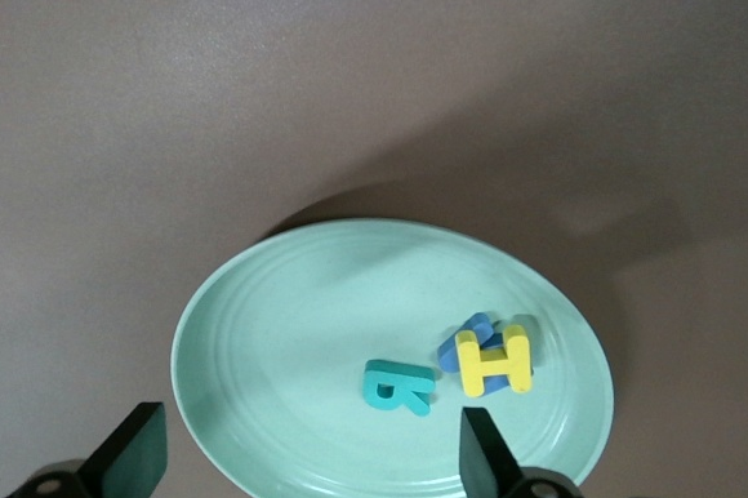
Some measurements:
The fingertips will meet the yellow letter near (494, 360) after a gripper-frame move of 0.074 meters to the right, 0.008 meters up and 0.049 meters forward.
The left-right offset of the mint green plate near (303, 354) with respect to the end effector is 0.011 meters to the left.
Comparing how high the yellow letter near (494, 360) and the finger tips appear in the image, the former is higher.
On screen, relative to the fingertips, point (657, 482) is lower.
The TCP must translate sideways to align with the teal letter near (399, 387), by 0.036 meters to the right.
